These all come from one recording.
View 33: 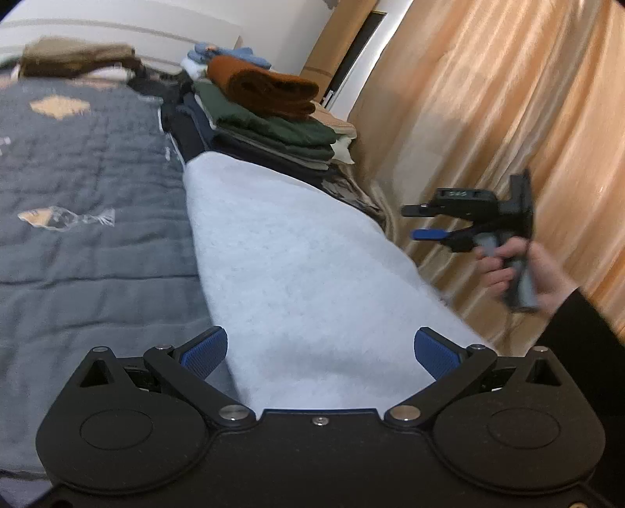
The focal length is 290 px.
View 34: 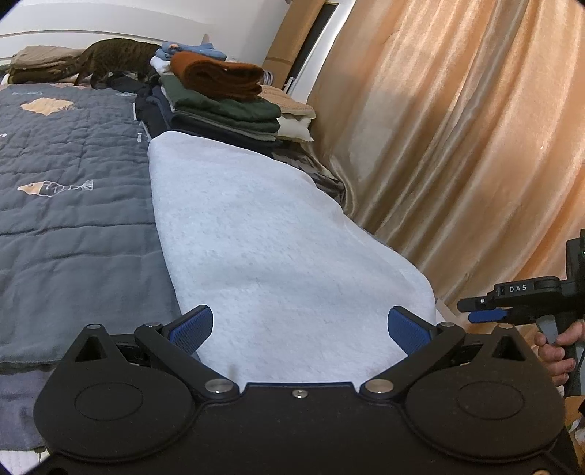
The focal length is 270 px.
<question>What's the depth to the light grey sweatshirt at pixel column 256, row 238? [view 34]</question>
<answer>approximately 25.5 cm</answer>
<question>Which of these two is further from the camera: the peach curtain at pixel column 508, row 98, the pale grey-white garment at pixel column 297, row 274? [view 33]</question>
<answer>the peach curtain</answer>
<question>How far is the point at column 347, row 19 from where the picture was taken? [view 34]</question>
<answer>approximately 120.8 cm</answer>
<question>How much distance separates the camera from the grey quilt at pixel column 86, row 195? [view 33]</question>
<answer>approximately 28.3 cm</answer>
